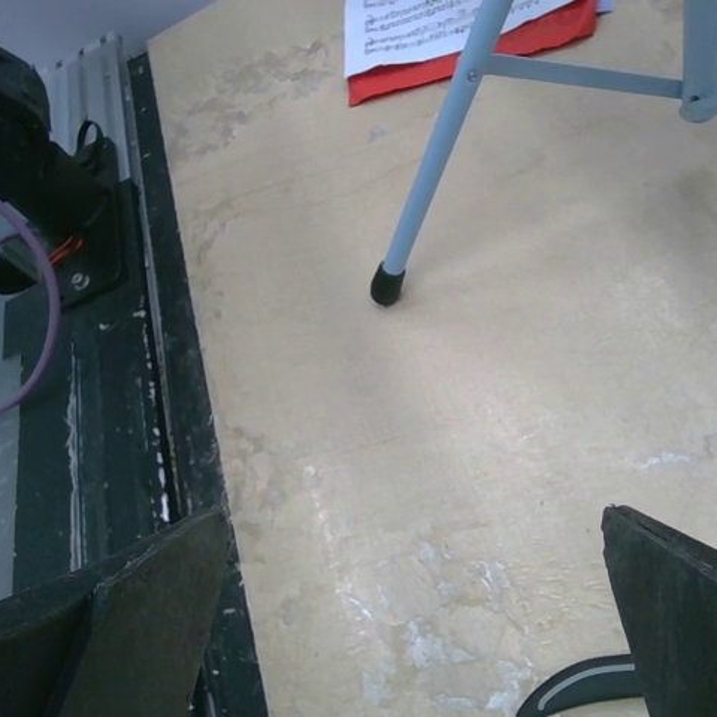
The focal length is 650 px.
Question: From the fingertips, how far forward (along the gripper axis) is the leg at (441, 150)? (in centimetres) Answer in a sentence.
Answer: Measured along the approach axis, the fingertips are short of the leg at (441, 150) by 24.3 centimeters.

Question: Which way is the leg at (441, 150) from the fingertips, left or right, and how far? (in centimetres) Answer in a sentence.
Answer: The lateral move that lines the hand up with the leg at (441, 150) is 1.5 centimeters to the right.

